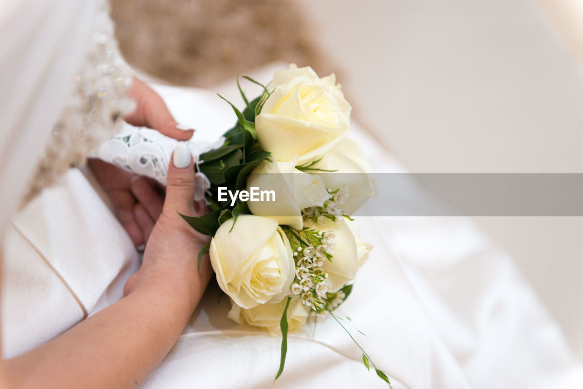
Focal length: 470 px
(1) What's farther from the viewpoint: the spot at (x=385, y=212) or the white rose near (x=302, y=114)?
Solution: the spot at (x=385, y=212)
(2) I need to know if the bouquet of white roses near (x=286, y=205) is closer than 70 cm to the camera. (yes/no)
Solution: yes
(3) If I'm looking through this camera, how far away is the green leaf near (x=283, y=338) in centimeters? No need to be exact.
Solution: about 32 cm
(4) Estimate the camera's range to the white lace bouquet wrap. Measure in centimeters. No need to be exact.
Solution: about 42 cm
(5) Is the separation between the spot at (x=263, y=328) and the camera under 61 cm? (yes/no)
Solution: yes
